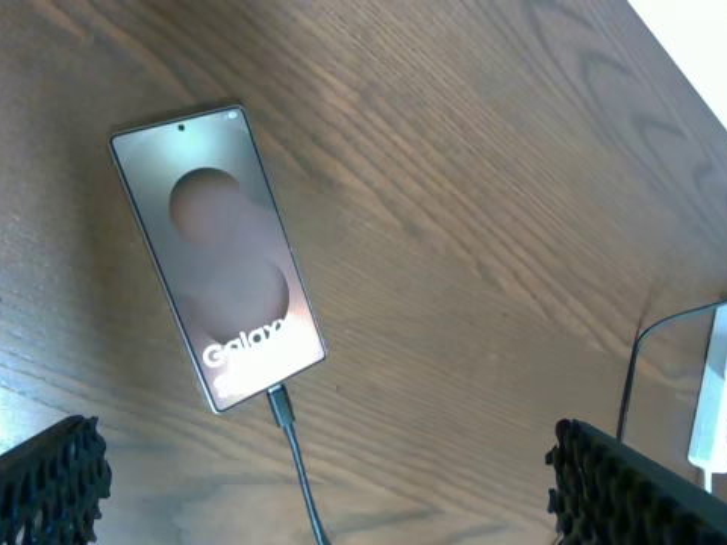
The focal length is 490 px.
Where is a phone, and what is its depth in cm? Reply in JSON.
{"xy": [187, 159], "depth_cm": 26.7}
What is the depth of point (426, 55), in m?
0.366
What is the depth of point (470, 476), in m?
0.392
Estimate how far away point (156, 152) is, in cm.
25.9
